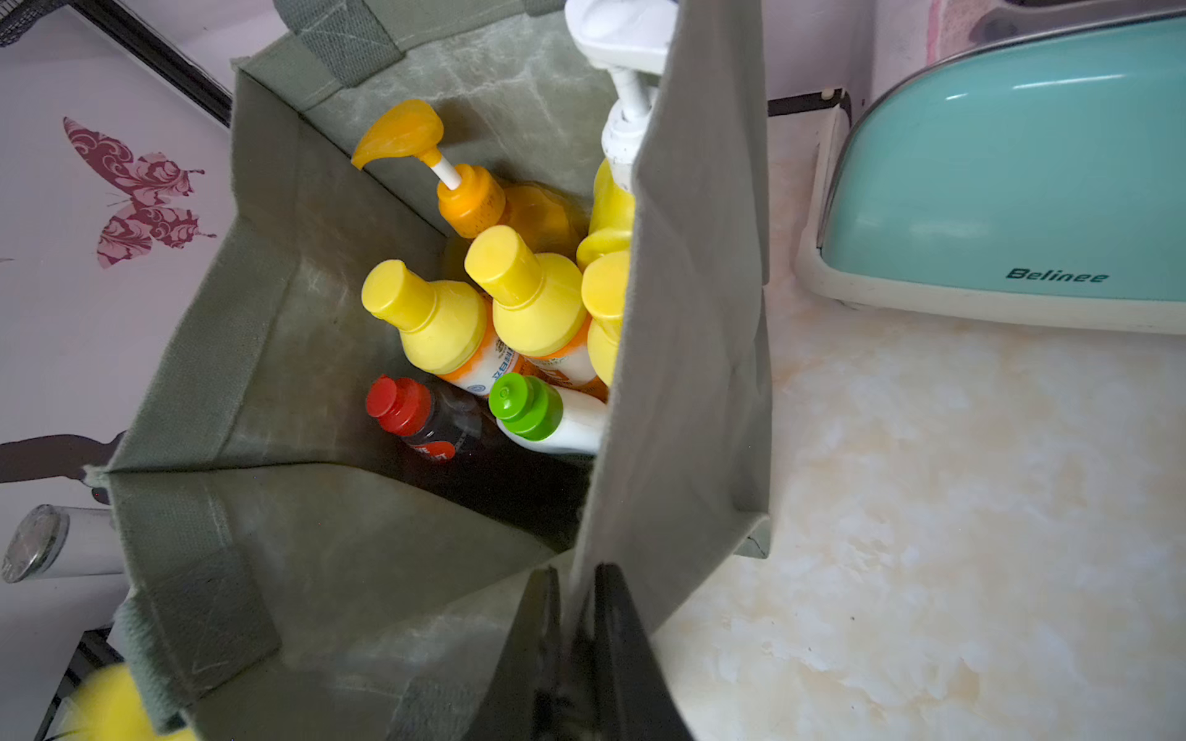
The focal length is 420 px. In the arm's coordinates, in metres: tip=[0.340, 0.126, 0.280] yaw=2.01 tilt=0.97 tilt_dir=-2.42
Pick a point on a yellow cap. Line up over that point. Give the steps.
Yellow cap: at (533, 284)
Going straight down, the gripper lands at: (710, 580)
Gap right in the picture ~ -0.044 m
Gap up in the picture ~ 0.121 m
Picture right, in the arm's axes = (cos(yaw), sin(yaw)) = (cos(2.01), sin(2.01)) = (-0.425, 0.905)
Picture up, in the arm's axes = (-sin(yaw), cos(yaw)) = (-0.905, -0.425)
Move = gap right * picture right + gap up * picture up = -0.044 * (-0.425, 0.905) + 0.121 * (-0.905, -0.425) = (-0.091, -0.091) m
New position = tip + move = (0.340, 0.126) + (-0.091, -0.091) = (0.249, 0.035) m
Distance to move = sqrt((-0.091)**2 + (-0.091)**2) = 0.129 m
Lined up already (within 0.02 m)? 0.129 >= 0.02, so no
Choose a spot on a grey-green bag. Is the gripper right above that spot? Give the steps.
Grey-green bag: at (331, 567)
Going straight down, the gripper lands at: (710, 580)
Gap right in the picture ~ -0.133 m
Gap up in the picture ~ 0.005 m
Picture right, in the arm's axes = (cos(yaw), sin(yaw)) = (cos(2.01), sin(2.01)) = (-0.425, 0.905)
Picture up, in the arm's axes = (-sin(yaw), cos(yaw)) = (-0.905, -0.425)
Move = gap right * picture right + gap up * picture up = -0.133 * (-0.425, 0.905) + 0.005 * (-0.905, -0.425) = (0.052, -0.122) m
New position = tip + move = (0.340, 0.126) + (0.052, -0.122) = (0.392, 0.004) m
Distance to move = sqrt(0.052**2 + (-0.122)**2) = 0.133 m
Lined up (within 0.02 m)? 0.133 >= 0.02, so no
